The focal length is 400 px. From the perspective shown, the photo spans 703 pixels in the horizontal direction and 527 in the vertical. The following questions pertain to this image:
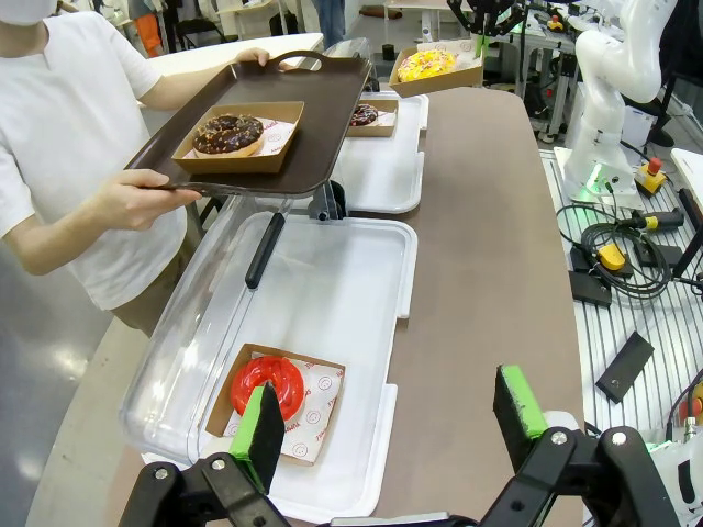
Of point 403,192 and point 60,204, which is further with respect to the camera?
point 403,192

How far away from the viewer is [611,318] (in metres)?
0.669

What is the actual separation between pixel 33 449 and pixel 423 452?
182.6 cm

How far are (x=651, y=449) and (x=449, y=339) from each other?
15.47 inches

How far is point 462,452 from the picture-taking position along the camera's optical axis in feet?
1.394

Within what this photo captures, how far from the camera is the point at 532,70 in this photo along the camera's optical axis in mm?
2505

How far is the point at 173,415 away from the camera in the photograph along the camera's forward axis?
0.468m

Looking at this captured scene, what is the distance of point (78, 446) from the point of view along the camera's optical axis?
1272 mm

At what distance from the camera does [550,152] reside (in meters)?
1.018

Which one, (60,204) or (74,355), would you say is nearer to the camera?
(60,204)

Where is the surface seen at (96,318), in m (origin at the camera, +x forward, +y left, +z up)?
(1.701, 1.270, -0.250)

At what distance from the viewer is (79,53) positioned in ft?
1.520

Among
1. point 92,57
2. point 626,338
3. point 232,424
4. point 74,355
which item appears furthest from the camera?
point 74,355

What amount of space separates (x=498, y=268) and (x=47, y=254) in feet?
2.209

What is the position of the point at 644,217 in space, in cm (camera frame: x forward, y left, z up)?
(76.5, -70.1, 12.2)

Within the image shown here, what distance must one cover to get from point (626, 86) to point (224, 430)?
3.139 ft

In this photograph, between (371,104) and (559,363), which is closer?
(559,363)

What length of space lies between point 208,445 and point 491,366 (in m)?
0.373

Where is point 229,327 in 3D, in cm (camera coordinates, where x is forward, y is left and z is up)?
(55.4, 17.5, -8.5)

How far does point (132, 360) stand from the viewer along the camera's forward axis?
1540 millimetres

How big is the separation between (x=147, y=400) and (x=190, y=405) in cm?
6.3

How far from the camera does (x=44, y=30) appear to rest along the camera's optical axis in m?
0.394

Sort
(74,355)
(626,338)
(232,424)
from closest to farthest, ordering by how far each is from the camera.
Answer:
(232,424)
(626,338)
(74,355)
